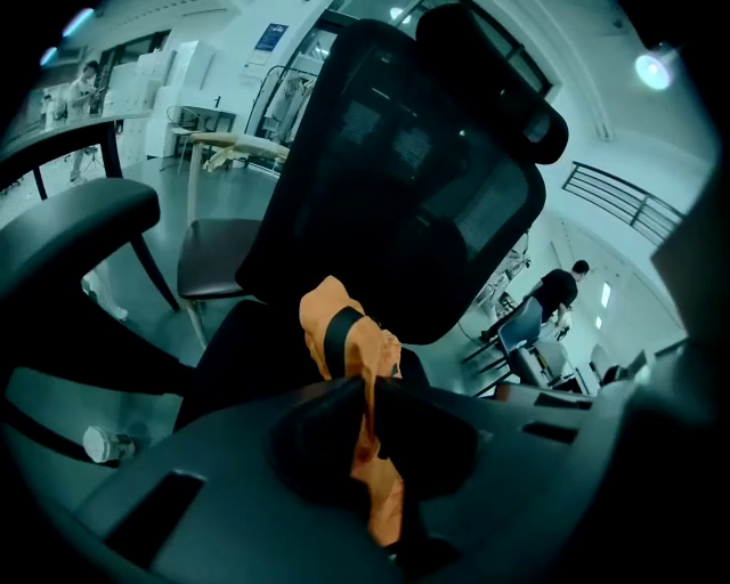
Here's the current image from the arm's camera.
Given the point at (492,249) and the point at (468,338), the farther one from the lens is the point at (468,338).
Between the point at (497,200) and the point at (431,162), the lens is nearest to the point at (431,162).
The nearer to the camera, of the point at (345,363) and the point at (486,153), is the point at (345,363).
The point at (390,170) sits 21.3 centimeters from the camera.
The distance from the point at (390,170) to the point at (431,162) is 6.6 centimeters.
